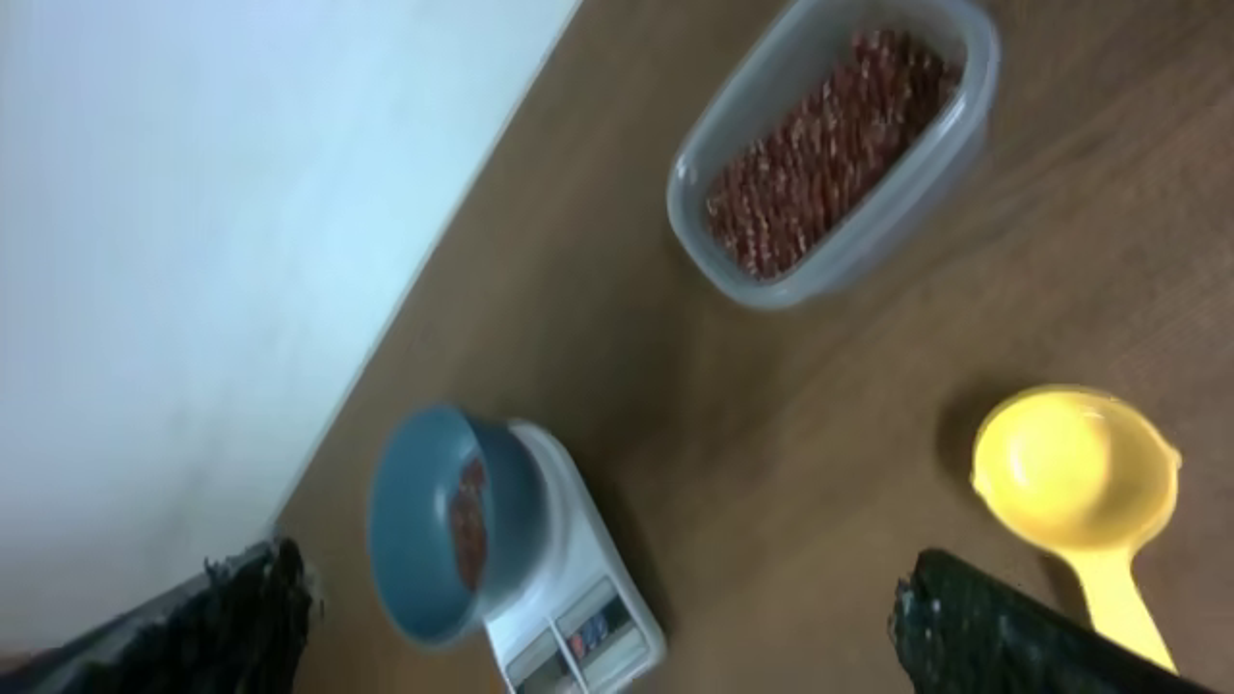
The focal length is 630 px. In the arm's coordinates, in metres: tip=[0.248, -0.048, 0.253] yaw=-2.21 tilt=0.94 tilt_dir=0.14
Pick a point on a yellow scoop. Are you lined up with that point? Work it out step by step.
Yellow scoop: at (1076, 461)
Where the gripper would land, going straight down: (1004, 504)
Gap right in the image ≈ 0.025 m
Gap up in the image ≈ 0.018 m
Image right, in the arm's axes = (cos(yaw), sin(yaw)) = (cos(-2.21), sin(-2.21)) = (-0.597, -0.803)
Image up, in the arm's axes = (-sin(yaw), cos(yaw)) = (0.803, -0.597)
Move = gap right × image right + gap up × image up = 0.025 × (-0.597, -0.803) + 0.018 × (0.803, -0.597) = (0.000, -0.031) m
New position = tip + move = (0.248, -0.048) + (0.000, -0.031) = (0.248, -0.079) m
Length of the move = √(0.000² + (-0.031)²) = 0.031 m
Lined up (within 0.02 m)? 0.031 ≥ 0.02, so no
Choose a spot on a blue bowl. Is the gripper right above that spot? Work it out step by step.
Blue bowl: at (444, 440)
Where the gripper would land, going straight down: (1004, 504)
Gap right in the image ≈ -0.379 m
Gap up in the image ≈ 0.032 m
Image right, in the arm's axes = (cos(yaw), sin(yaw)) = (cos(-2.21), sin(-2.21)) = (-0.597, -0.803)
Image up, in the arm's axes = (-sin(yaw), cos(yaw)) = (0.803, -0.597)
Move = gap right × image right + gap up × image up = -0.379 × (-0.597, -0.803) + 0.032 × (0.803, -0.597) = (0.252, 0.285) m
New position = tip + move = (0.248, -0.048) + (0.252, 0.285) = (0.500, 0.237) m
Length of the move = √(0.252² + 0.285²) = 0.380 m
Lined up (within 0.02 m)? 0.380 ≥ 0.02, so no
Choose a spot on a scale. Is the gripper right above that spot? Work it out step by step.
Scale: at (575, 637)
Where the gripper would land, going straight down: (1004, 504)
Gap right in the image ≈ -0.276 m
Gap up in the image ≈ -0.106 m
Image right, in the arm's axes = (cos(yaw), sin(yaw)) = (cos(-2.21), sin(-2.21)) = (-0.597, -0.803)
Image up, in the arm's axes = (-sin(yaw), cos(yaw)) = (0.803, -0.597)
Move = gap right × image right + gap up × image up = -0.276 × (-0.597, -0.803) + (-0.106) × (0.803, -0.597) = (0.080, 0.285) m
New position = tip + move = (0.248, -0.048) + (0.080, 0.285) = (0.328, 0.237) m
Length of the move = √(0.080² + 0.285²) = 0.296 m
Lined up (within 0.02 m)? 0.296 ≥ 0.02, so no
